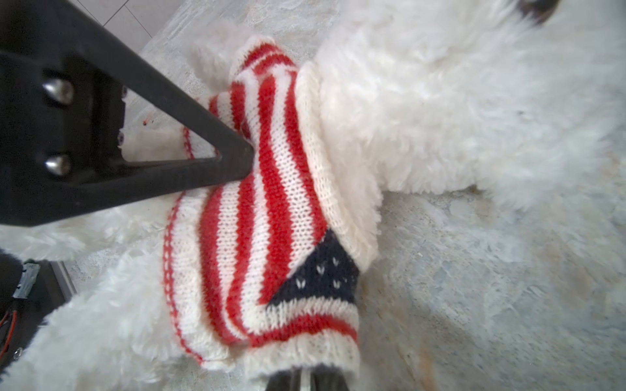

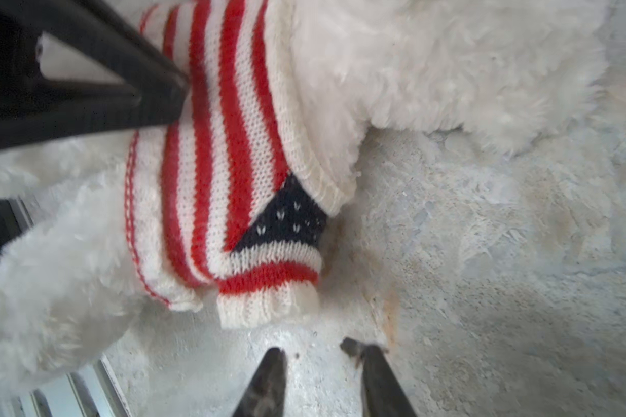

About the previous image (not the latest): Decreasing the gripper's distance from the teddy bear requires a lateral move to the right.
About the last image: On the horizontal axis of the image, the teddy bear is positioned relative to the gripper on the right.
